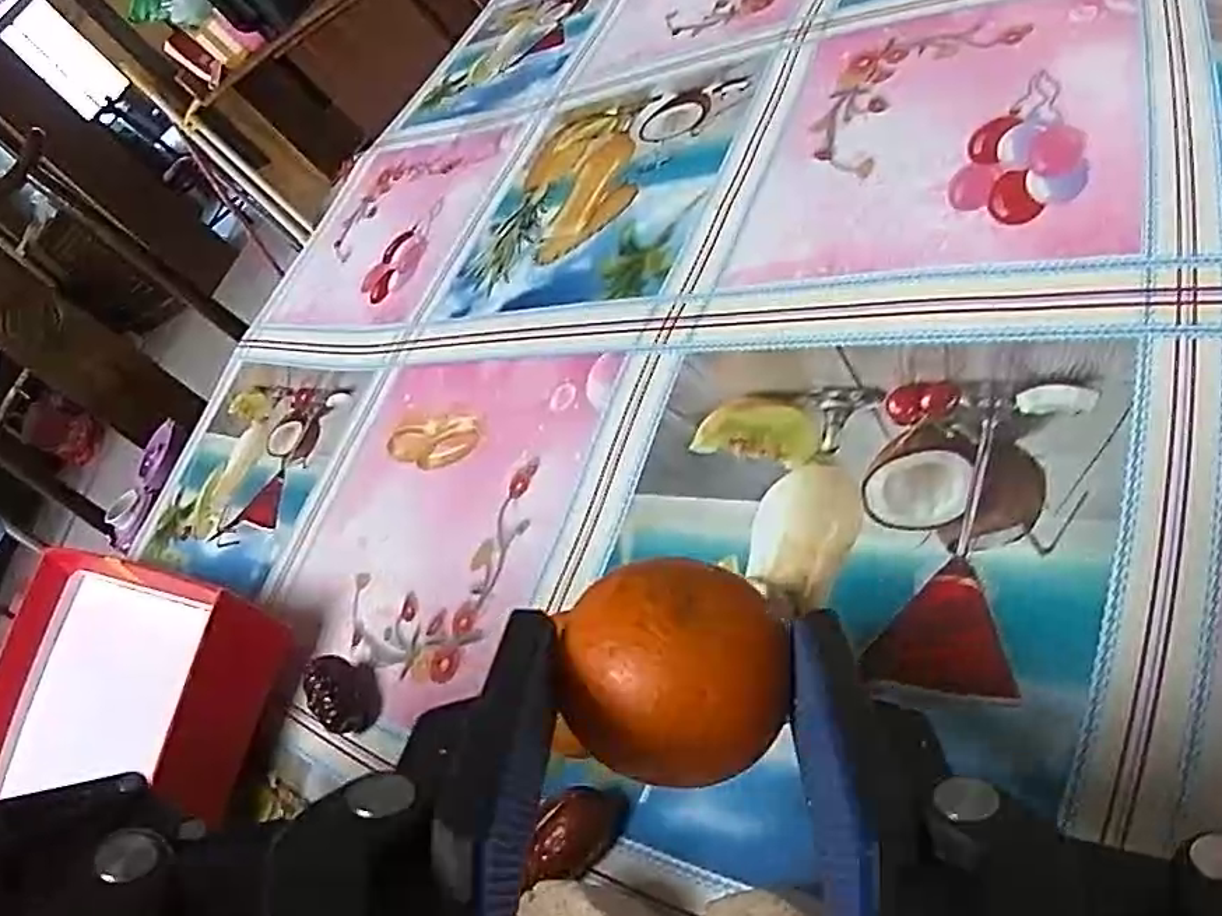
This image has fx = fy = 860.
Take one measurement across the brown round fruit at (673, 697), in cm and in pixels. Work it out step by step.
True size ≈ 3.3 cm
Edge pixels: (673, 558), (673, 786)
Apparent size = 786 − 558 = 228 px
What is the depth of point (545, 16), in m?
0.480
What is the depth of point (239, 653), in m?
0.239
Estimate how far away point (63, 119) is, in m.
2.799
